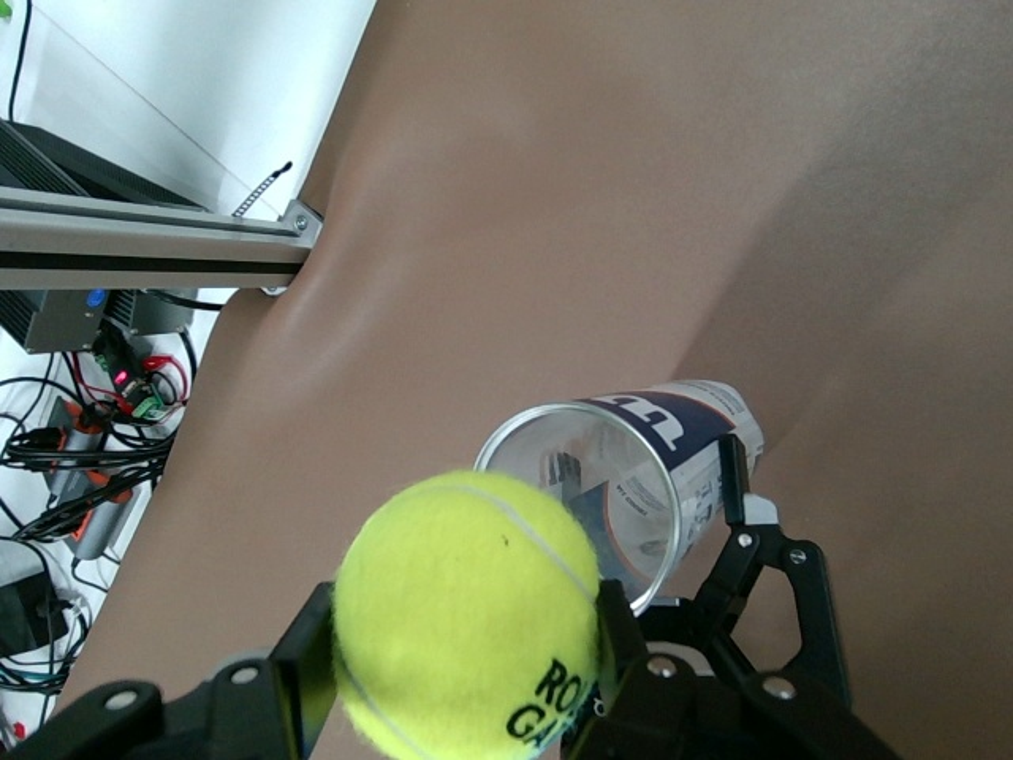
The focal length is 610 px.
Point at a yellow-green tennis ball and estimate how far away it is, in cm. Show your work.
Pixel: (466, 589)
Opposite edges: (334, 615), (595, 615)
Size in the image = 595 - 334 = 261 px
Real size ≈ 5.6 cm
Distance from the camera = focal length * real size / size in the image = 610 * 5.6 / 261 = 13.1 cm
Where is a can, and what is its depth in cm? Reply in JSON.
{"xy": [630, 459], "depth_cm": 23.3}
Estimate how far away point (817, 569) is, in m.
0.19
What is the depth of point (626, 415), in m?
0.22
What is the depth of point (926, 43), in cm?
31.5
